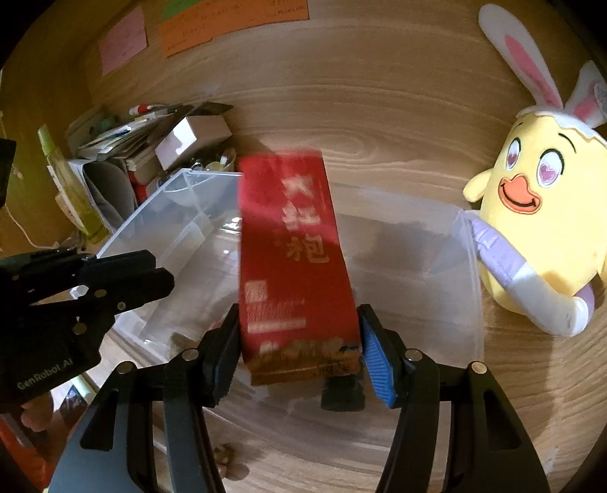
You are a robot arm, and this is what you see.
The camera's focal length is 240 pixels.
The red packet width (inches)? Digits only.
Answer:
2.0
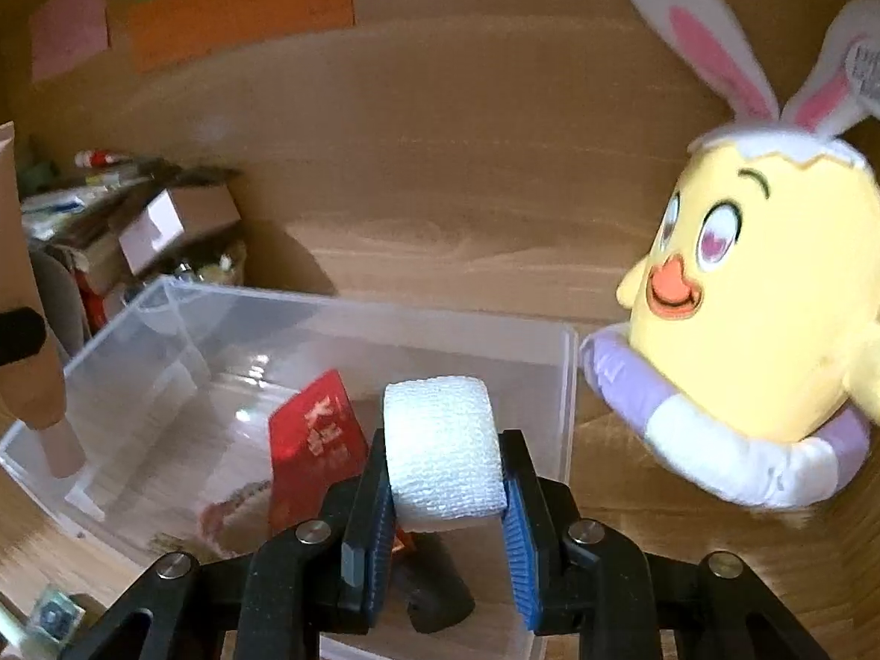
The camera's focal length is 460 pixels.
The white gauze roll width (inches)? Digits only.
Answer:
1.0
